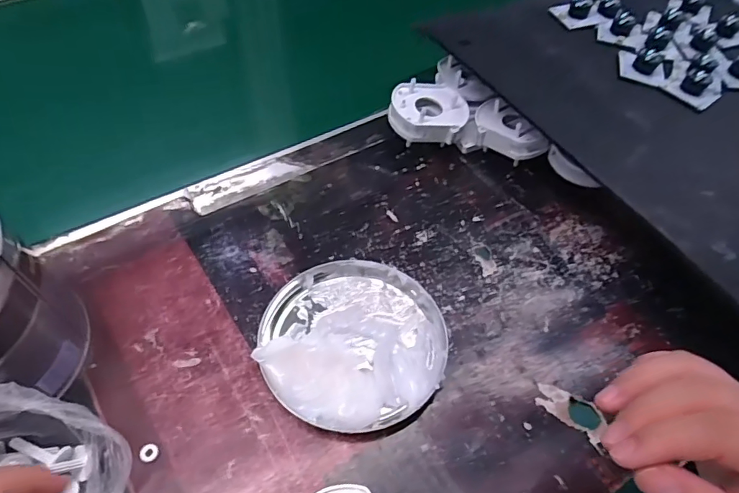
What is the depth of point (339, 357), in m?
0.32
